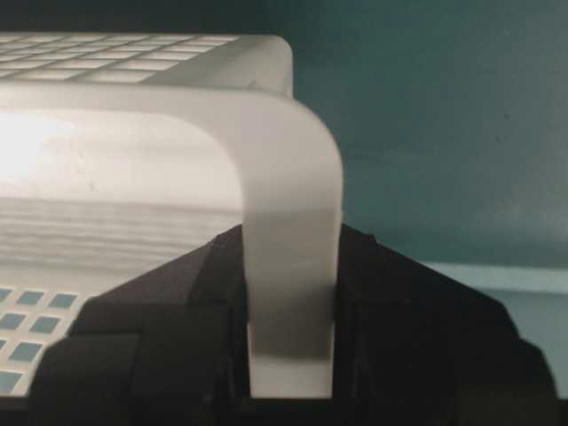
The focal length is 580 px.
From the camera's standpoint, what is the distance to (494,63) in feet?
0.702

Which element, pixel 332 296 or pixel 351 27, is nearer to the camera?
pixel 332 296

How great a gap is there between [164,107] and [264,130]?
0.71 inches

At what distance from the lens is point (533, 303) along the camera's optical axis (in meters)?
0.264

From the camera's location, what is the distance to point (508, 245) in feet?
0.826

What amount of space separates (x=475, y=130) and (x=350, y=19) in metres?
0.066

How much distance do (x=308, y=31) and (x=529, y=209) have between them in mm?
117

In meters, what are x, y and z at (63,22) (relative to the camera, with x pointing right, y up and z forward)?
(-0.087, 0.080, 0.230)

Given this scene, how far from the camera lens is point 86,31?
231 mm

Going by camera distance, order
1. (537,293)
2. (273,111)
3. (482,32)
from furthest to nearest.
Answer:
1. (537,293)
2. (482,32)
3. (273,111)

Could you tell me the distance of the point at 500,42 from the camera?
8.27 inches

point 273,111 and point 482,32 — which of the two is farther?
point 482,32

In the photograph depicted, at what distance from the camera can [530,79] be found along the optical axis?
21.5cm

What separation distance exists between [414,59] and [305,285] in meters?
0.133

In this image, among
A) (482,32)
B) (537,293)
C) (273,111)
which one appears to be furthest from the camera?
(537,293)

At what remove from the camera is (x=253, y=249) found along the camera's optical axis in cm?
11.5

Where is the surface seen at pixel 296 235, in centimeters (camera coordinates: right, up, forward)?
(0.3, -0.3, 11.2)

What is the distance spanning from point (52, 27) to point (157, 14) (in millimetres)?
45

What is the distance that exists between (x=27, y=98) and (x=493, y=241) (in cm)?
20.5

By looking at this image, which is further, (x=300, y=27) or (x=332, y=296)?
(x=300, y=27)

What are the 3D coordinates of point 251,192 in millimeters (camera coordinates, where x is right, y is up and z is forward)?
(-5, 6, 109)

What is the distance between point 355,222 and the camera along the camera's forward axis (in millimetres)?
256

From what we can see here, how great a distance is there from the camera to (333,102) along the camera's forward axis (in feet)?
0.757
